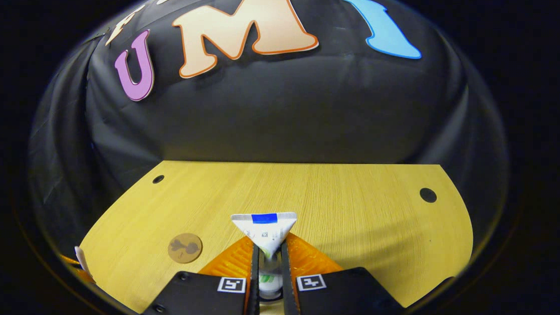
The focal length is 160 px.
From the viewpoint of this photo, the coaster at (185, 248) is 0.211 m away.
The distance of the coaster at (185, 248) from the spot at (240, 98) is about 0.405 m.
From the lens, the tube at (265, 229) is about 0.112 m away.
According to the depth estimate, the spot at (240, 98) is 0.379 m from the camera.
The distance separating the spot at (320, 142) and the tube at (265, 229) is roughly 0.337 m.
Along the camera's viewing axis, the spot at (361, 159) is 0.409 m out.
